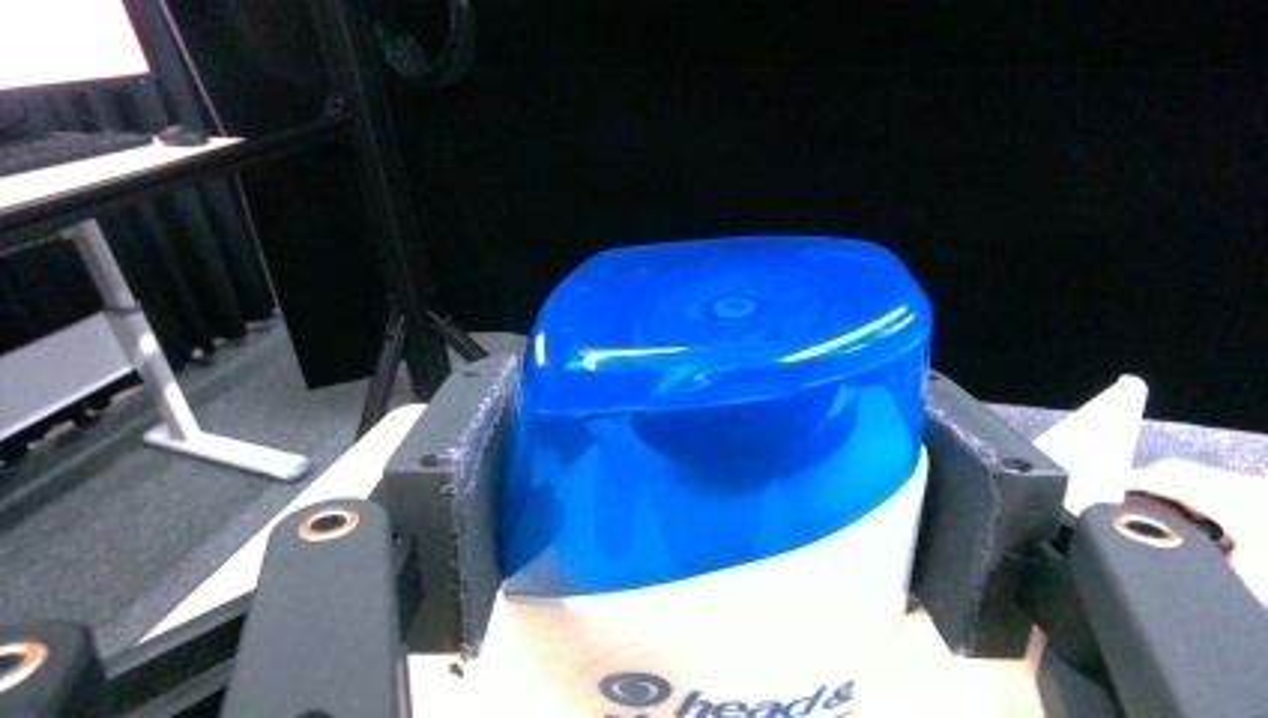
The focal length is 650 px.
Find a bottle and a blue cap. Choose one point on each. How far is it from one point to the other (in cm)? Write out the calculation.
Bottle: at (716, 471), depth: about 6.8 cm
Blue cap: at (719, 420), depth: about 6.6 cm
Gap across the image: about 0.5 cm
Depth gap = 6.8 - 6.6 = 0.2 cm
Distance = sqrt(gap across the image^2 + depth gap^2) = sqrt(0.5^2 + 0.2^2) = 0.5 cm
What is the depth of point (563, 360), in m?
0.071
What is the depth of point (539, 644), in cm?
8.0
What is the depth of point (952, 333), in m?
1.214
